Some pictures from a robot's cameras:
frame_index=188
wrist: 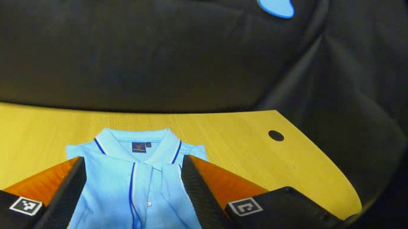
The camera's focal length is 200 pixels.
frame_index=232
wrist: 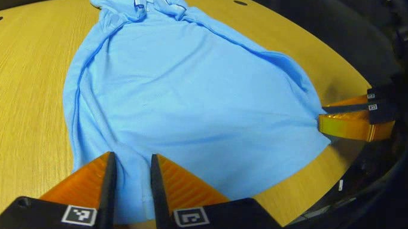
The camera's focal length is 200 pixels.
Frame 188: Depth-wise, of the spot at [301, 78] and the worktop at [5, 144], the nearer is the worktop at [5, 144].
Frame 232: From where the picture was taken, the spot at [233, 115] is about 21.4 centimetres away.
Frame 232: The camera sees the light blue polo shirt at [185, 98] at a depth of 21.2 centimetres.
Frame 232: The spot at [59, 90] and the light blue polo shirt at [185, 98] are 14.8 centimetres apart.
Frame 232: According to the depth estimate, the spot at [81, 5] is 34.0 centimetres from the camera.
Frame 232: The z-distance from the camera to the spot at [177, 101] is 20.7 centimetres.
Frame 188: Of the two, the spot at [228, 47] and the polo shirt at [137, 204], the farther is the spot at [228, 47].
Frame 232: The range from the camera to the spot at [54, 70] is 18.4 centimetres.
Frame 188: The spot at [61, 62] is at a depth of 27.4 centimetres.
